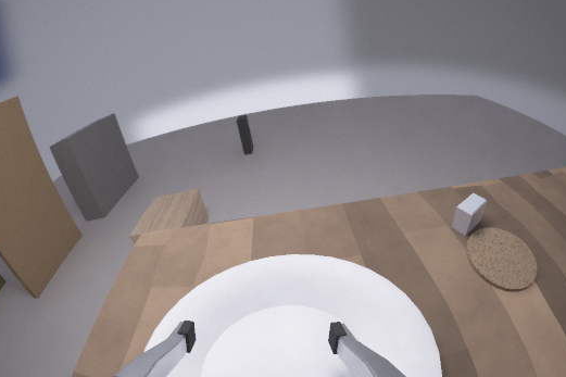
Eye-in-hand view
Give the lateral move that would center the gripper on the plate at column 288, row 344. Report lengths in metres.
0.020 m right
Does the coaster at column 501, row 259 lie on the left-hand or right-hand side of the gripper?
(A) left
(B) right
B
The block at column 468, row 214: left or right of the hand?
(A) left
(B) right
B
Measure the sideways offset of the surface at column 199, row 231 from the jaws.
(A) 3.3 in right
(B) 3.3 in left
B
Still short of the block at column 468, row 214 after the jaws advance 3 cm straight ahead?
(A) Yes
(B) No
A
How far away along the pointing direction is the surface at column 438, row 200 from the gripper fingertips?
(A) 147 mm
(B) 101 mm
A
